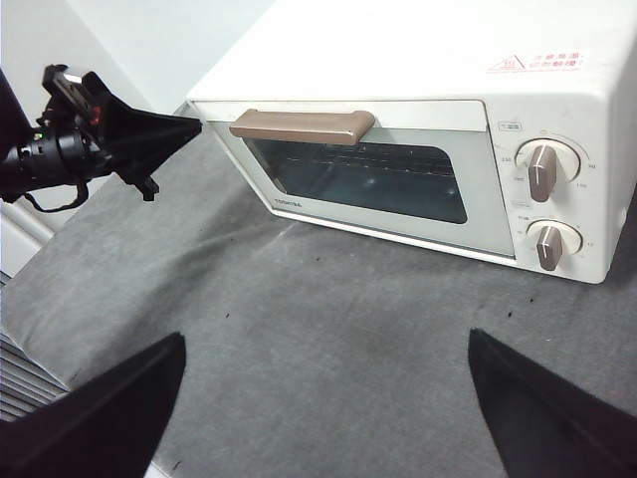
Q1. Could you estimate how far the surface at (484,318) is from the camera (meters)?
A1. 0.388 meters.

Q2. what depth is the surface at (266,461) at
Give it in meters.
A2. 0.383 meters.

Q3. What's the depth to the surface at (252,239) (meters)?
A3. 0.575 meters.

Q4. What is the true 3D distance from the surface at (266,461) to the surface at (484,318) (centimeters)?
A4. 22.3 centimeters.

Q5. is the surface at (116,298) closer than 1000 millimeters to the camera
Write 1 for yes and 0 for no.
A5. 1

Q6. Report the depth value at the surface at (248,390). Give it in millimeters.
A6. 435 millimeters.

